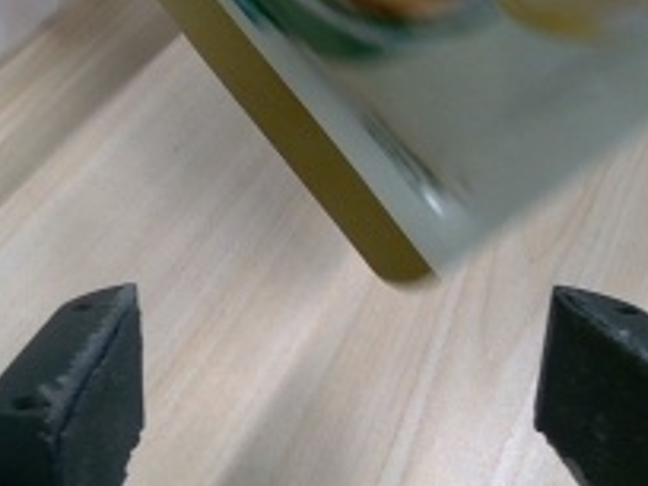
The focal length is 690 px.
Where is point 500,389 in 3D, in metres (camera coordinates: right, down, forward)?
(0.044, 0.037, 0.175)

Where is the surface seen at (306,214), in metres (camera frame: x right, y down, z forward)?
(-0.005, -0.008, 0.190)

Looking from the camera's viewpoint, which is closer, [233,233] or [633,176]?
[233,233]

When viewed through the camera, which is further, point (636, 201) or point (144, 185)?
point (636, 201)

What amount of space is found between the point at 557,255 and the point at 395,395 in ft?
0.234

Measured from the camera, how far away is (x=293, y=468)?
0.150m

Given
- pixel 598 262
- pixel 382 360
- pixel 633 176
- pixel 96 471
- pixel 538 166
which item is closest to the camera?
pixel 96 471

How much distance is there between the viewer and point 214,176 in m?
0.190

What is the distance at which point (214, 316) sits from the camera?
6.53 inches

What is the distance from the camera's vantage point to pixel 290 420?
156 mm

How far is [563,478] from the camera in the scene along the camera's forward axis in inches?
6.52

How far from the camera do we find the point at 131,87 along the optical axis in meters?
0.200

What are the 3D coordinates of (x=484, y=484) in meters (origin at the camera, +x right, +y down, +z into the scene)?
(0.037, 0.056, 0.160)

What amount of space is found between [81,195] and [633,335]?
0.450ft

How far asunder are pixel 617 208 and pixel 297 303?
11.3 centimetres

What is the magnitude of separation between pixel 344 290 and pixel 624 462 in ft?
0.339

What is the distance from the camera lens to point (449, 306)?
18.5 cm

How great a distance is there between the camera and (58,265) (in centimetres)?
16.3

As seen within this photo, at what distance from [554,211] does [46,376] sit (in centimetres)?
17.5

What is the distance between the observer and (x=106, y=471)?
0.080 m

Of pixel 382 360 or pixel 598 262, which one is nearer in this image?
pixel 382 360

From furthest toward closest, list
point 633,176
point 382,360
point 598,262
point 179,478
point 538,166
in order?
point 633,176
point 598,262
point 382,360
point 179,478
point 538,166

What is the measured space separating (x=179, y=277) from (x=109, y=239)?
0.020 m
